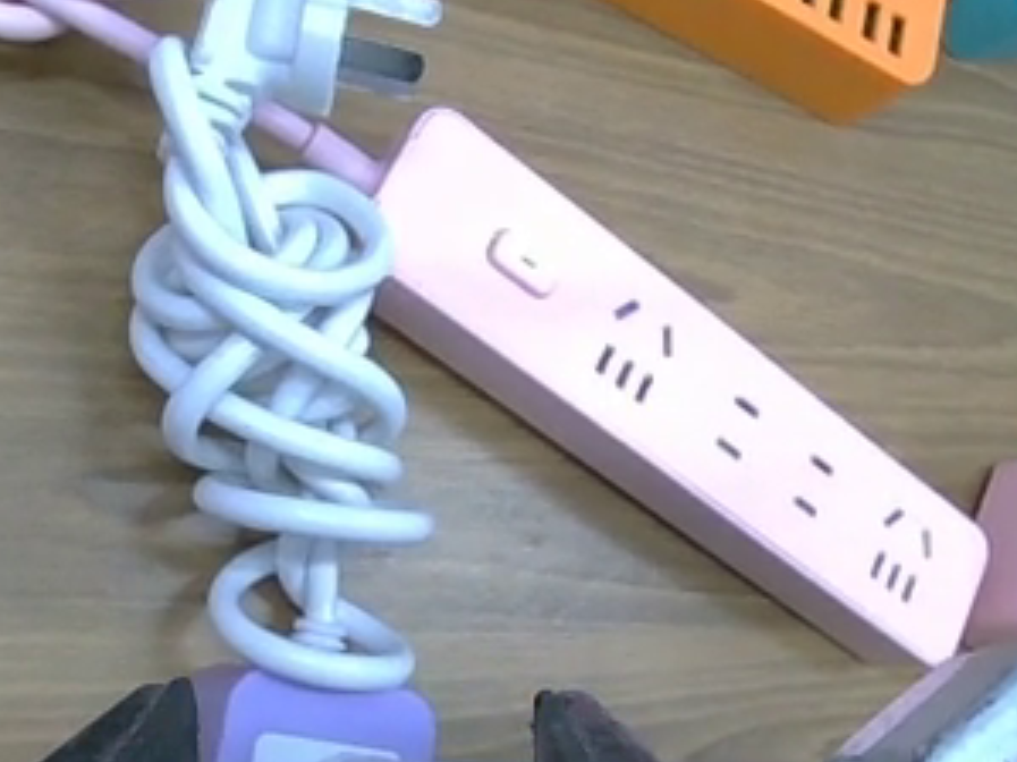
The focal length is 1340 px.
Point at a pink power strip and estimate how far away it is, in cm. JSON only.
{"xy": [518, 290], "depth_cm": 31.0}
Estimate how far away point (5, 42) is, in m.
0.30
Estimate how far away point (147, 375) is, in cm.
30.5
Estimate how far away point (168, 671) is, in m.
0.30
